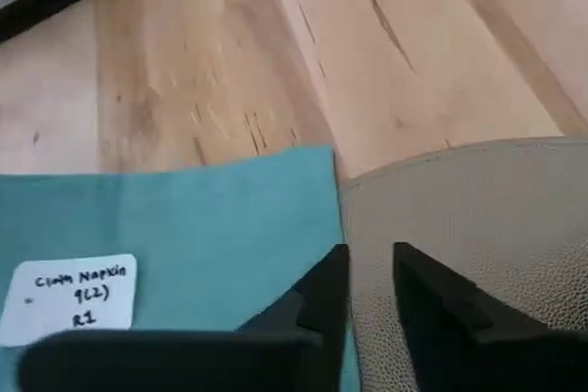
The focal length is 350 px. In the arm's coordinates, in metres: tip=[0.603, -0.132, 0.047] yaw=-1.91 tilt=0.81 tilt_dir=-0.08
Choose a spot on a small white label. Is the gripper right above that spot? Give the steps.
Small white label: pixel (71, 294)
Going straight down, the gripper lands at: (389, 281)
Offset right in the picture ~ -0.156 m
Offset up in the picture ~ 0.000 m
Picture right, in the arm's axes = (cos(yaw), sin(yaw)) = (cos(-1.91), sin(-1.91)) = (-0.333, -0.943)
Picture up, in the arm's axes = (-sin(yaw), cos(yaw)) = (0.943, -0.333)
Move = offset right * picture right + offset up * picture up = -0.156 * (-0.333, -0.943) + 0.000 * (0.943, -0.333) = (0.052, 0.147) m
New position = tip + move = (0.603, -0.132) + (0.052, 0.147) = (0.655, 0.015) m
Distance to move = sqrt(0.052**2 + 0.147**2) = 0.156 m
Lined up (within 0.02 m)? 0.156 >= 0.02, so no
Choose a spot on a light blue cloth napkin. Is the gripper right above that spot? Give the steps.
Light blue cloth napkin: pixel (228, 228)
Going straight down, the gripper lands at: (389, 281)
Offset right in the picture ~ -0.074 m
Offset up in the picture ~ 0.029 m
Picture right, in the arm's axes = (cos(yaw), sin(yaw)) = (cos(-1.91), sin(-1.91)) = (-0.333, -0.943)
Picture up, in the arm's axes = (-sin(yaw), cos(yaw)) = (0.943, -0.333)
Move = offset right * picture right + offset up * picture up = -0.074 * (-0.333, -0.943) + 0.029 * (0.943, -0.333) = (0.052, 0.060) m
New position = tip + move = (0.603, -0.132) + (0.052, 0.060) = (0.655, -0.072) m
Distance to move = sqrt(0.052**2 + 0.060**2) = 0.079 m
Lined up (within 0.02 m)? 0.079 >= 0.02, so no
